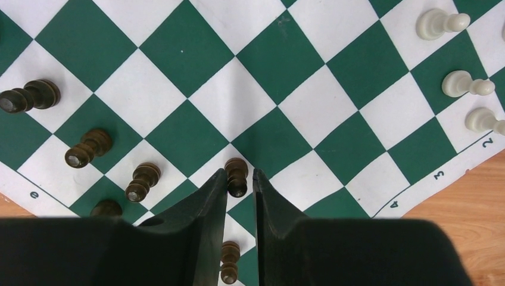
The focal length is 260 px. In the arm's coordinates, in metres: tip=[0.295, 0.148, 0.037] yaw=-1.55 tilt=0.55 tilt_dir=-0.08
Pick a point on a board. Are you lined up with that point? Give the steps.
Board: pixel (290, 84)
Spot straight below the gripper: (239, 175)
Gap right in the image ≈ 0.031 m
Gap up in the image ≈ 0.049 m
Image right, in the arm's axes = (cos(yaw), sin(yaw)) = (cos(-1.55), sin(-1.55)) = (0.021, -1.000)
Image up, in the arm's axes = (-sin(yaw), cos(yaw)) = (1.000, 0.021)
Move = gap right × image right + gap up × image up = 0.031 × (0.021, -1.000) + 0.049 × (1.000, 0.021) = (0.050, -0.030) m
Target = tip + move = (0.295, 0.148) + (0.050, -0.030) = (0.345, 0.118) m
Distance to move = √(0.050² + (-0.030)²) = 0.058 m
Lined up (within 0.02 m)? 0.058 ≥ 0.02, so no
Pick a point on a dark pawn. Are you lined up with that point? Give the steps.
Dark pawn: pixel (39, 95)
Spot straight below the gripper: (239, 175)
Gap right in the image ≈ -0.103 m
Gap up in the image ≈ 0.046 m
Image right, in the arm's axes = (cos(yaw), sin(yaw)) = (cos(-1.55), sin(-1.55)) = (0.021, -1.000)
Image up, in the arm's axes = (-sin(yaw), cos(yaw)) = (1.000, 0.021)
Move = gap right × image right + gap up × image up = -0.103 × (0.021, -1.000) + 0.046 × (1.000, 0.021) = (0.044, 0.104) m
Target = tip + move = (0.295, 0.148) + (0.044, 0.104) = (0.339, 0.252) m
Distance to move = √(0.044² + 0.104²) = 0.113 m
Lined up (within 0.02 m)? 0.113 ≥ 0.02, so no
